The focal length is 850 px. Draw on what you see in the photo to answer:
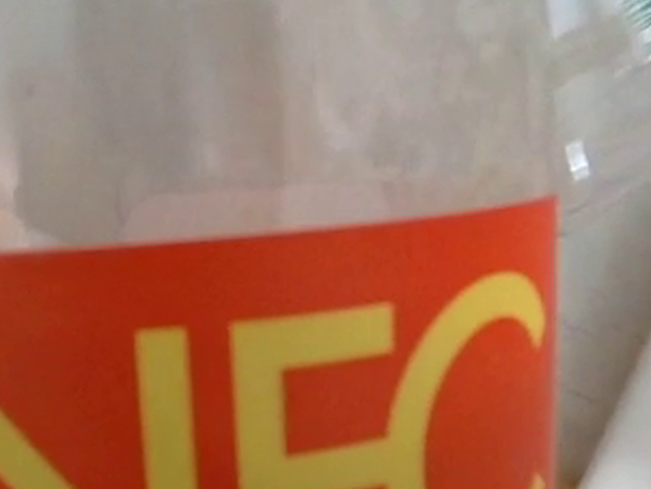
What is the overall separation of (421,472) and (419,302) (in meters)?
0.010

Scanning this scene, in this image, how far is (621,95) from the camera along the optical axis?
84mm

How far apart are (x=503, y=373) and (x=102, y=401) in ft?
0.085

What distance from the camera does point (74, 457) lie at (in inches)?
1.74

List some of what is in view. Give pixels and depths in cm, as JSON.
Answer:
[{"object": "orange-labelled plastic bottle", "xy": [134, 462], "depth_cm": 4.5}]

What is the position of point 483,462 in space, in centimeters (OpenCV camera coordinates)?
(1.0, 1.4, 5.5)

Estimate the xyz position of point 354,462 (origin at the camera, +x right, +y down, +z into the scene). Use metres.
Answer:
(0.002, 0.013, 0.049)

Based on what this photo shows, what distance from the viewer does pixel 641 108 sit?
86 mm

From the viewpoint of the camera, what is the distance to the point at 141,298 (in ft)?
0.146

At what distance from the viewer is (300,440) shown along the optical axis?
4.7cm

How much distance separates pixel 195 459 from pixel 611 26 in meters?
0.059

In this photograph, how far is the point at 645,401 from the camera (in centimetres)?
14.0

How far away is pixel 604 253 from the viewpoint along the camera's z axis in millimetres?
162

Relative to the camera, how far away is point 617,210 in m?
0.163

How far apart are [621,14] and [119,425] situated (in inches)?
2.45
